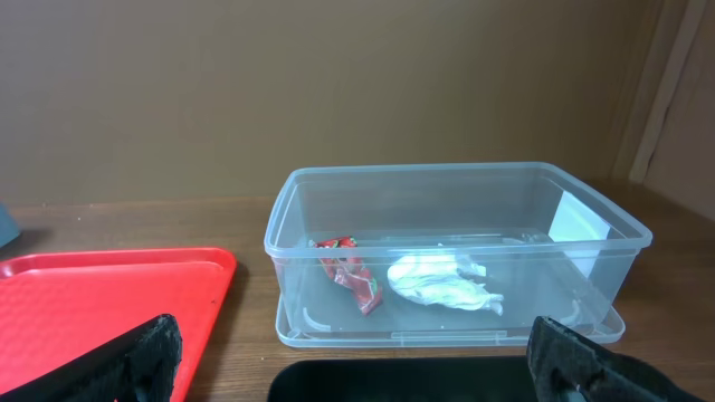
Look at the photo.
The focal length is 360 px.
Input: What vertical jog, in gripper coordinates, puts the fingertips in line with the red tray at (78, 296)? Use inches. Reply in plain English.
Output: The up/down offset of the red tray at (78, 296) from the tool axis, in the gripper's frame, is 7.5 in down.
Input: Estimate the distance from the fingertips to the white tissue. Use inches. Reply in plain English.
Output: The distance separating the white tissue from the fingertips is 8.8 in.
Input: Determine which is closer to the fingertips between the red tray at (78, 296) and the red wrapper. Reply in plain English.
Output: Looking at the red tray and the red wrapper, the one closer to the robot's fingers is the red wrapper.
